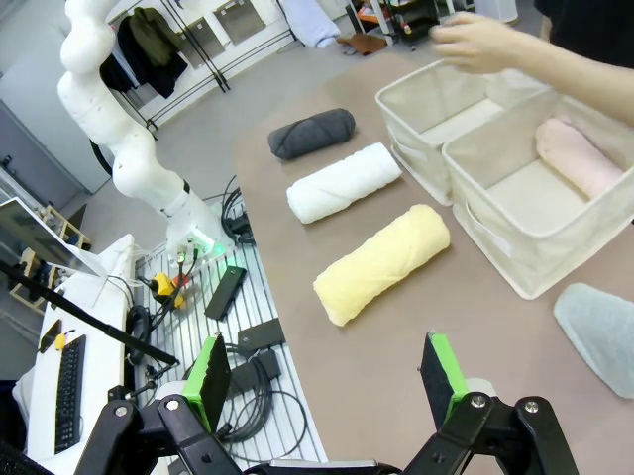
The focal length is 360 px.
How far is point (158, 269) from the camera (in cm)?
108.7
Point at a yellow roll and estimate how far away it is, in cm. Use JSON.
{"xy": [417, 235], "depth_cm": 51.3}
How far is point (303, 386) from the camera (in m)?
0.525
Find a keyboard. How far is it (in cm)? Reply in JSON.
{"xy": [71, 368], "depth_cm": 89.5}
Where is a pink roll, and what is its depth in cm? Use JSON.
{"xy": [565, 148], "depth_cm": 47.5}
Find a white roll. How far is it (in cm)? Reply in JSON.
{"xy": [327, 192], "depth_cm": 65.9}
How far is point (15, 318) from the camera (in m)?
2.272
